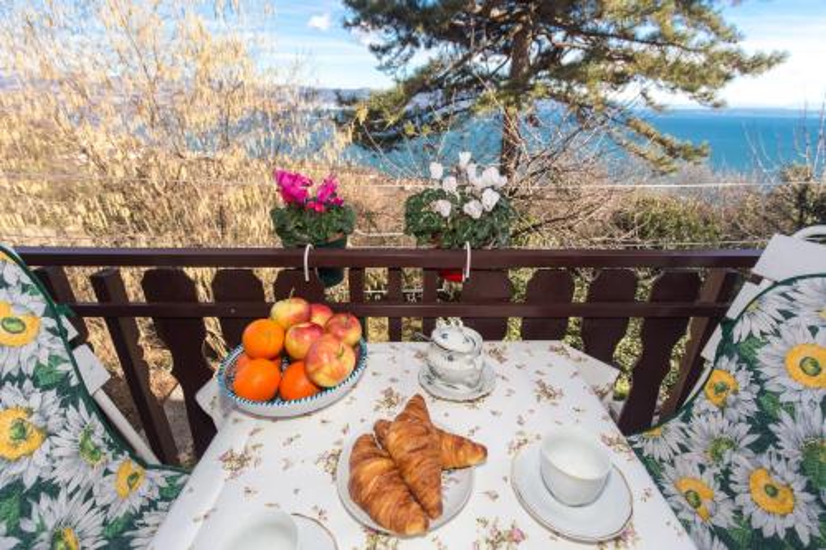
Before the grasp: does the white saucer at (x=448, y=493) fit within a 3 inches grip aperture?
no

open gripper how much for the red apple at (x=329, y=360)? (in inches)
3.1 inches

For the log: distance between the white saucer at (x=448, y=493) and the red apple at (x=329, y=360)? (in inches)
11.0 inches

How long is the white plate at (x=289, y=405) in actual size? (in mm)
215 millimetres

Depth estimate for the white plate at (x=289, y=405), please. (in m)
0.783 metres

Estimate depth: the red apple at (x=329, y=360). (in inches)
31.4 inches

